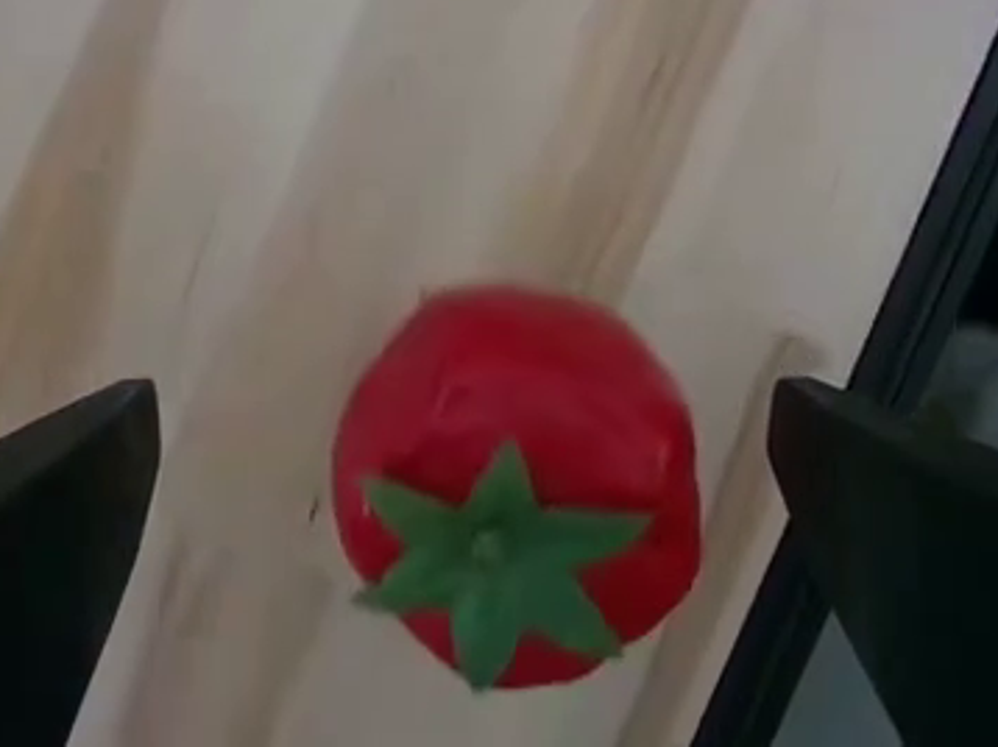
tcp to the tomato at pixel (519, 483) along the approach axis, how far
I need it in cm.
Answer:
1.8
